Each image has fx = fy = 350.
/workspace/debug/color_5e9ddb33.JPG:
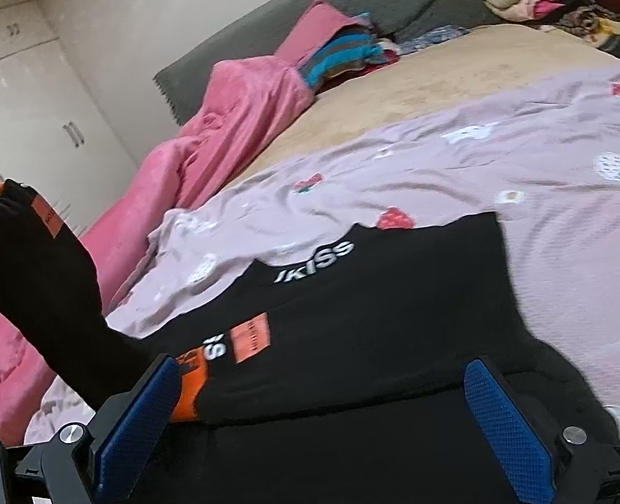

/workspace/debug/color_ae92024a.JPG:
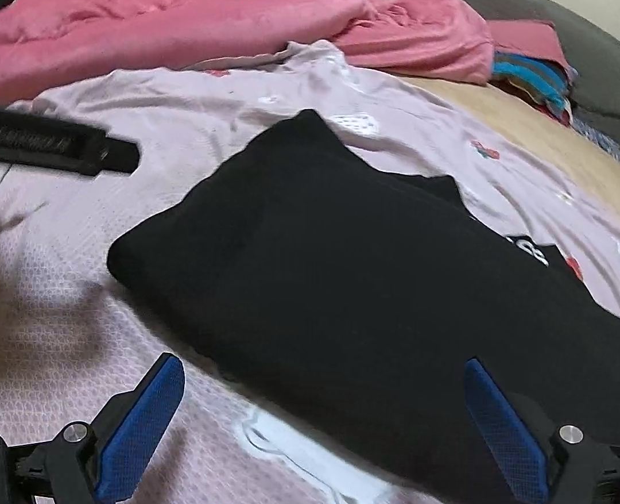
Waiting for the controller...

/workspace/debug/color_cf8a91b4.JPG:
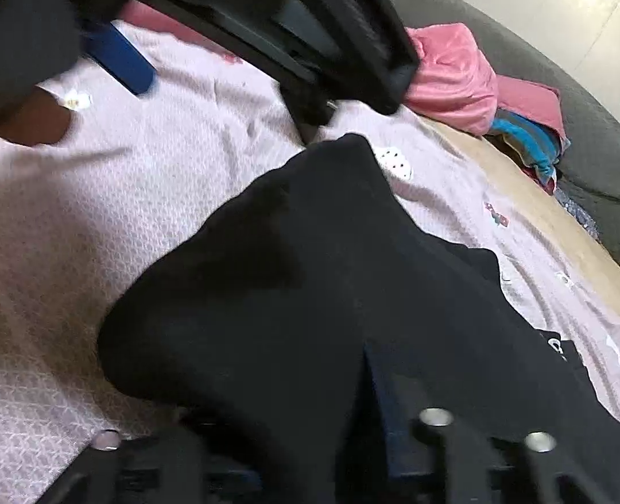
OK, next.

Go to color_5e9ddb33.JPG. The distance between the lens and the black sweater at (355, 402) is twenty-three centimetres.
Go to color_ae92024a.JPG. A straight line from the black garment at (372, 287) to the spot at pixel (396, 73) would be eighty-six centimetres long.
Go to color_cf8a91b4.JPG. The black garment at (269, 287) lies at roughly eleven centimetres from the camera.
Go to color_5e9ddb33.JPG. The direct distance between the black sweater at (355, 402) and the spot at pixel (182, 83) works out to two hundred thirty-five centimetres.
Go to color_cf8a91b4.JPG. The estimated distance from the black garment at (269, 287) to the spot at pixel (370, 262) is five centimetres.
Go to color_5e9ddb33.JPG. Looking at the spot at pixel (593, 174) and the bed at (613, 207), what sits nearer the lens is the bed at (613, 207).
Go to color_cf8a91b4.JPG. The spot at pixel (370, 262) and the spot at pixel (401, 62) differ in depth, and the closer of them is the spot at pixel (401, 62).
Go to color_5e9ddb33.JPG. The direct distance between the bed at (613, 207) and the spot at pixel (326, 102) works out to one hundred twenty-two centimetres.
